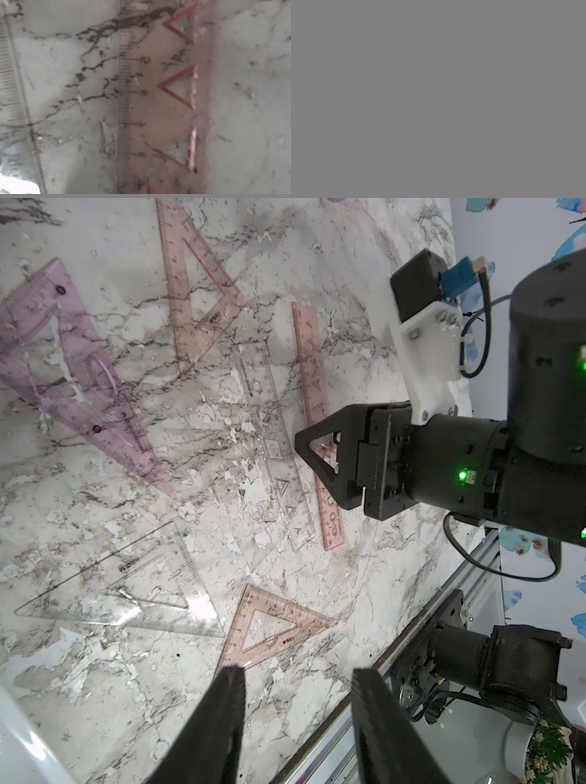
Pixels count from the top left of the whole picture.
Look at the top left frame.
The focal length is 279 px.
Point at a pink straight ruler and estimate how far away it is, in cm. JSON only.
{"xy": [166, 43], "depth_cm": 8.8}
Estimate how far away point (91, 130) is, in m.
0.094
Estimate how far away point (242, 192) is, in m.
0.097
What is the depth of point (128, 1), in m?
0.086
